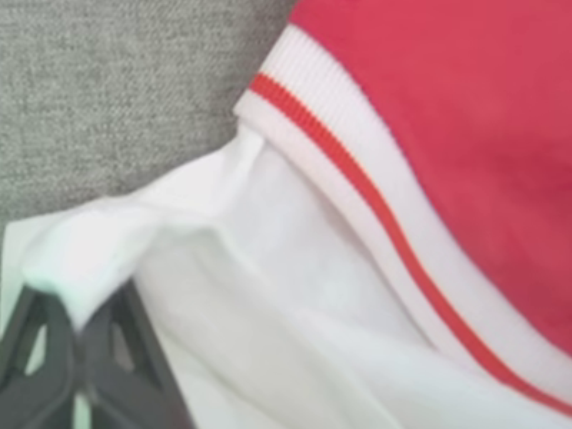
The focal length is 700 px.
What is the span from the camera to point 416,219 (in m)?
0.14

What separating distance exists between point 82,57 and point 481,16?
0.263 ft

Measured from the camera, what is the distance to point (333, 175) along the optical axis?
12.6 cm

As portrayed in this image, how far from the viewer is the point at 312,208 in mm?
126

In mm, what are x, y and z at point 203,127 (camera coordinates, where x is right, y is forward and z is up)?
(-15, 134, 16)

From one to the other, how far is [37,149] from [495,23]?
9.5cm

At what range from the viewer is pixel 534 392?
137 mm

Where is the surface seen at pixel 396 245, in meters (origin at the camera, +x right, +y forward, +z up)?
(0.018, 0.131, -0.005)

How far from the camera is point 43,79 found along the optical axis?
0.12 m

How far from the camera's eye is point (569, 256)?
0.15 m

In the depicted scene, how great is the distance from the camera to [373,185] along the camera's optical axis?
0.13m

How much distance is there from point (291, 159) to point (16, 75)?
0.05 metres

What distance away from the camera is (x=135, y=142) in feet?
0.42

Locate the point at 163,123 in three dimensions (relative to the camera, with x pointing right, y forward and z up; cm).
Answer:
(-2.2, 13.1, 1.7)

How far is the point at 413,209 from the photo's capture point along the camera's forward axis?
0.442 feet
